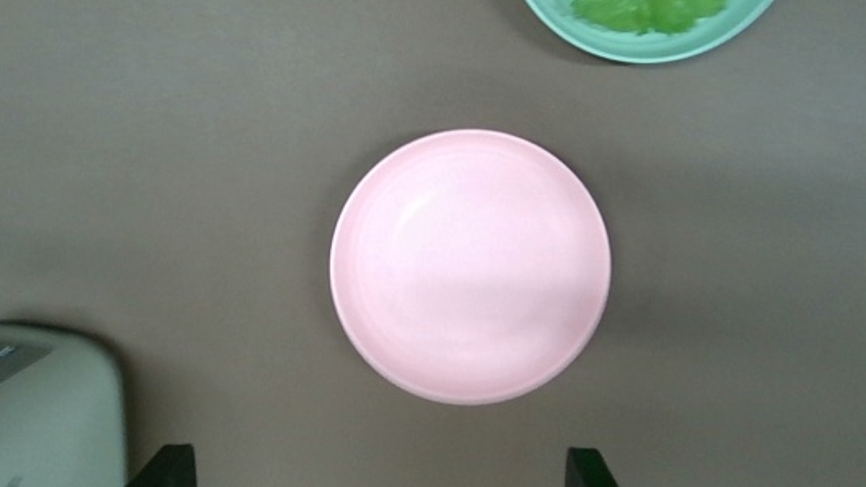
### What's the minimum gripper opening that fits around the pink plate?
roughly 8.0 inches

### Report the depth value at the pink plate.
roughly 18.4 inches

